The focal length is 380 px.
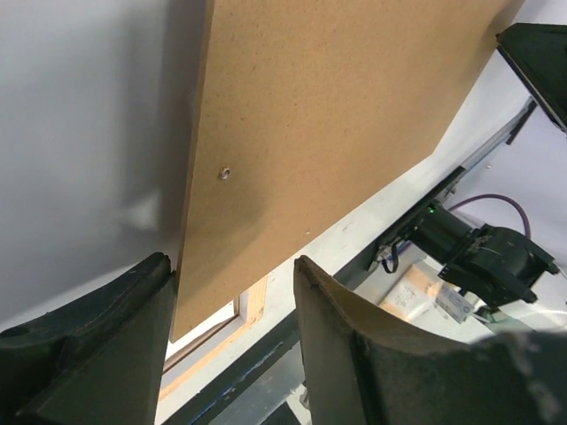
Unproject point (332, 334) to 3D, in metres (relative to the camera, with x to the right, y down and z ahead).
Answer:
(0.010, 0.025, 0.079)

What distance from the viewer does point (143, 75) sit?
10.3 centimetres

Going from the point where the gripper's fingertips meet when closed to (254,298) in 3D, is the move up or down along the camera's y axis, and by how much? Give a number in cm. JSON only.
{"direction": "down", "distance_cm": 3.6}

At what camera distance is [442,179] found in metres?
0.52

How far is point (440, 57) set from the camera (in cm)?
23.7

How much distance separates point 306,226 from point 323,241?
8.7 cm

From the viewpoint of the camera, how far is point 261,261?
8.33 inches

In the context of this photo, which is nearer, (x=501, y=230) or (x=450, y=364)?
(x=450, y=364)

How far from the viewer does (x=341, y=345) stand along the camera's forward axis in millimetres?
72

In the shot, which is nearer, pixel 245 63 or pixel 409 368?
pixel 409 368

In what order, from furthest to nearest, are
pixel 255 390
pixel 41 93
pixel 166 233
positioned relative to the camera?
1. pixel 255 390
2. pixel 166 233
3. pixel 41 93

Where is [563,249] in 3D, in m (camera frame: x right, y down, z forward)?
(0.516, 0.069, 0.758)

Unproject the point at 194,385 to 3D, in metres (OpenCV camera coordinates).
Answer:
(-0.075, 0.146, 0.315)

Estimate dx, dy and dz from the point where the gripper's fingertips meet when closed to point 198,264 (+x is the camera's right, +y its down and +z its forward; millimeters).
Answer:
(-14, 2, 3)

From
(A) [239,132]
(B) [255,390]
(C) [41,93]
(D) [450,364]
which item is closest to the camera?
(D) [450,364]

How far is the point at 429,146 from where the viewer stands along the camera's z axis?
36.6 cm

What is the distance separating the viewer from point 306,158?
0.17 meters

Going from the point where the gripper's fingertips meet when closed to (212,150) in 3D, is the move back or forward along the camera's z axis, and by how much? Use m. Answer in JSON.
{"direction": "back", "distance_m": 0.033}

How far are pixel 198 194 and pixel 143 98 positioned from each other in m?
0.03

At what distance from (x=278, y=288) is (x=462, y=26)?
0.21 meters

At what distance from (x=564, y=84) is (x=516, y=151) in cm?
53.5

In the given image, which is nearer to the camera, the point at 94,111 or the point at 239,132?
the point at 94,111

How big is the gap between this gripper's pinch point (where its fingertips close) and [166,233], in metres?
0.03

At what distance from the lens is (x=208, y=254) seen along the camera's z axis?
0.15 m

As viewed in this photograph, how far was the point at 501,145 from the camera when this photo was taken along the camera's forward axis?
0.70 metres

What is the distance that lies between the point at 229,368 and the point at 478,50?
33.7 cm

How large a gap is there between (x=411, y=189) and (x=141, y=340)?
1.254 feet
